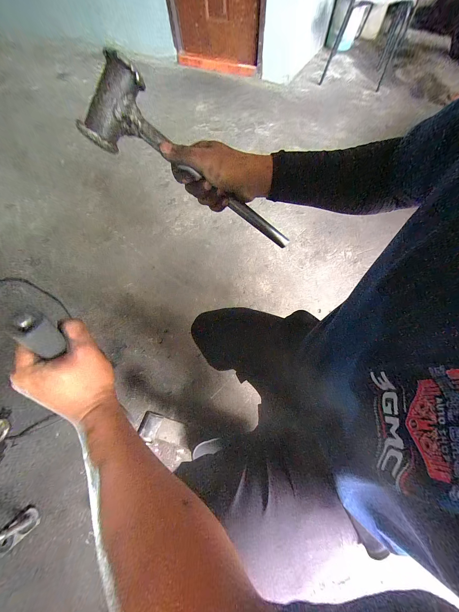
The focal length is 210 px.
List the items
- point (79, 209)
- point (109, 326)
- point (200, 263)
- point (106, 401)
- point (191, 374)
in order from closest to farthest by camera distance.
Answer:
point (106, 401) < point (191, 374) < point (109, 326) < point (200, 263) < point (79, 209)

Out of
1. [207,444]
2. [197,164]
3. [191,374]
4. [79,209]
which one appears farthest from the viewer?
[79,209]

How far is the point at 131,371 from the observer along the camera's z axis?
819 millimetres

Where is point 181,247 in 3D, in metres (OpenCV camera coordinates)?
(-0.253, -0.305, 1.085)

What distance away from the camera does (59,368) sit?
0.750 ft

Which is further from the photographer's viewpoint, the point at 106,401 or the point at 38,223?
the point at 38,223

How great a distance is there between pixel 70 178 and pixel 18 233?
41.6cm

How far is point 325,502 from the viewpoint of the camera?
0.282 meters

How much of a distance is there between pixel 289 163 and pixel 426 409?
0.337 m

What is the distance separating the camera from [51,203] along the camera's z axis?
3.814 ft

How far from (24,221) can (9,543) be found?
1.357 meters

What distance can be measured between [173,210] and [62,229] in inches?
23.70

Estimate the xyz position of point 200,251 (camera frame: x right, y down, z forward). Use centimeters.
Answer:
(-15.4, -27.9, 107.5)

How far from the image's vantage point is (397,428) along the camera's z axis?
14.2cm

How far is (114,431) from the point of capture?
22.7 centimetres

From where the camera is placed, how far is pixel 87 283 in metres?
0.991

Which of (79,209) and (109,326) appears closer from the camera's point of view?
(109,326)

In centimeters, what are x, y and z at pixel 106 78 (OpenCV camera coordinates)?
(-13.8, -25.3, 23.2)

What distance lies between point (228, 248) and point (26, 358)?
0.967m

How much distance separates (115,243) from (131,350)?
603mm

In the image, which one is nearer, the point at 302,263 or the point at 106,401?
the point at 106,401

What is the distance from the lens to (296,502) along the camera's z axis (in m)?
0.275

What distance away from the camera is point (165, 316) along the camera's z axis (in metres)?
0.924
